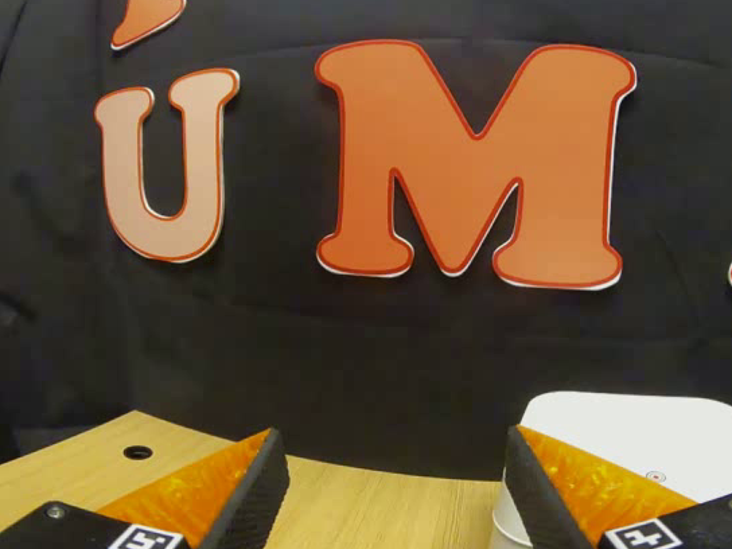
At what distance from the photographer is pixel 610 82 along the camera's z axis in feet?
1.160

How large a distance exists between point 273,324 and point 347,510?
1.057 feet

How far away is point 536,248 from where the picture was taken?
43.8cm

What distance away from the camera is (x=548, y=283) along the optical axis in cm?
44.6

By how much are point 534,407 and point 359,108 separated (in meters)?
0.384

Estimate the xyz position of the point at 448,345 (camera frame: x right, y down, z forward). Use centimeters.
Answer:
(9.9, 9.7, 50.9)

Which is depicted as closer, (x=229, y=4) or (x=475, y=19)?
(x=475, y=19)

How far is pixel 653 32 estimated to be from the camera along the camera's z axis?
0.322 m

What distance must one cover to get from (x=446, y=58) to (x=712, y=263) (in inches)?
15.66

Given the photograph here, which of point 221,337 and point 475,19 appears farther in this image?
point 221,337

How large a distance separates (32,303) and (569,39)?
0.934m

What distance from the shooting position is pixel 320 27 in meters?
0.426

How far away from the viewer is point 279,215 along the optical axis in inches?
20.24

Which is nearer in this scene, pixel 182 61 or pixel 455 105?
pixel 455 105

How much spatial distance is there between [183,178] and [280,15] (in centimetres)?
27.4

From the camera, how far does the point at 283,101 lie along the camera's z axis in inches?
18.15

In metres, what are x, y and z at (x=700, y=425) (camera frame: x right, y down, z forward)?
(0.290, 0.157, 0.275)

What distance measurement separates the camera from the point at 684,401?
295mm

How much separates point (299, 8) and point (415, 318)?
1.484 ft

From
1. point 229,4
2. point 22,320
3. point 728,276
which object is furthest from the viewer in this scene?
point 22,320

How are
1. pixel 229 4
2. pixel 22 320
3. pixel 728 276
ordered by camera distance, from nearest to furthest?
pixel 728 276, pixel 229 4, pixel 22 320

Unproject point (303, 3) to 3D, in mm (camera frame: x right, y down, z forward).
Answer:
(-81, -370, 425)

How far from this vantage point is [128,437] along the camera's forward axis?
2.183 feet
